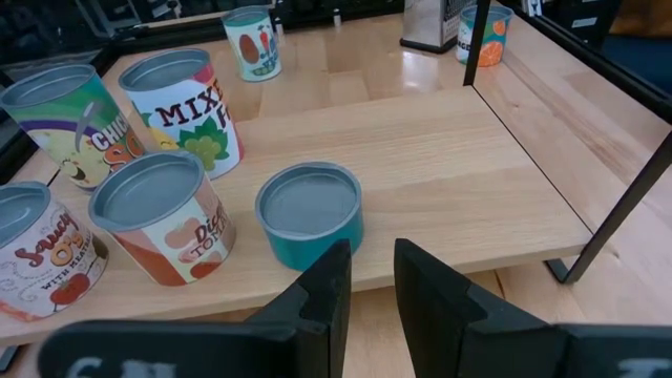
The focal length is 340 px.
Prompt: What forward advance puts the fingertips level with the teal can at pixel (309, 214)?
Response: About 3.6 in

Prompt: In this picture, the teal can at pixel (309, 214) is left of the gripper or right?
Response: Left

